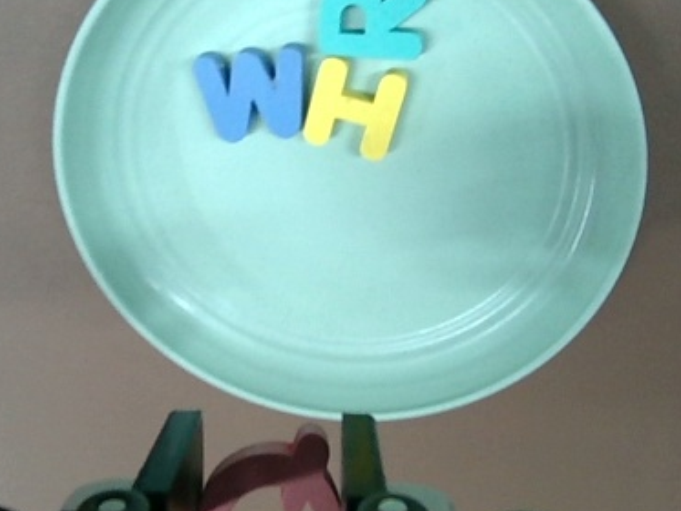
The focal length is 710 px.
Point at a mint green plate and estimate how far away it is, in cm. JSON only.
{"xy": [327, 281], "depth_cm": 28.5}
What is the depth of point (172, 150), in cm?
26.8
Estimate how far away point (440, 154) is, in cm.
25.4
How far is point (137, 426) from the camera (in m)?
0.345
